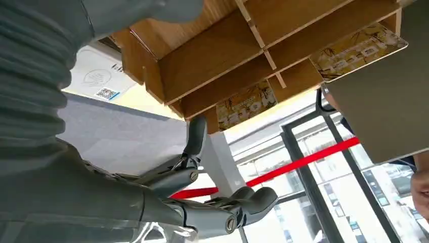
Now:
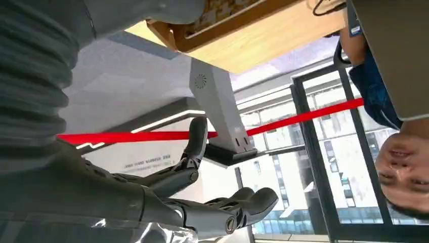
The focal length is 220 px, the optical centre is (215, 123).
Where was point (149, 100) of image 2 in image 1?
[145, 161]
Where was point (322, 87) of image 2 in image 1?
[310, 131]
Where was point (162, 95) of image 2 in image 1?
[157, 155]
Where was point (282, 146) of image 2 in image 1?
[282, 194]
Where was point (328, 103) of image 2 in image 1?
[319, 145]
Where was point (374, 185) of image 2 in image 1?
[385, 227]
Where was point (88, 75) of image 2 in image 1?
[86, 142]
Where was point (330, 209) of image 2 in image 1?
out of view
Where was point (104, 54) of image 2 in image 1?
[103, 121]
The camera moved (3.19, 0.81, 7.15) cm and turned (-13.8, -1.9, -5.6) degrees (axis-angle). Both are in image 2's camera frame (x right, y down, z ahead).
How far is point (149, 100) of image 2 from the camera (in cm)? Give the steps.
In image 1: (145, 161)
Lens distortion: small
Without the rotation = (145, 161) rotated by (13.8, 1.9, 5.6) degrees = (153, 101)
Shift in x = 153 - 149 = 4 px, too small to triangulate
Depth by eye ≈ 322.7 cm
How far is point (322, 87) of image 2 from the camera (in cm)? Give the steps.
In image 1: (310, 131)
Lens distortion: small
Without the rotation = (310, 131) rotated by (13.8, 1.9, 5.6) degrees = (322, 87)
Shift in x = 322 - 322 = 0 px, too small to triangulate
Depth by eye ≈ 378.2 cm
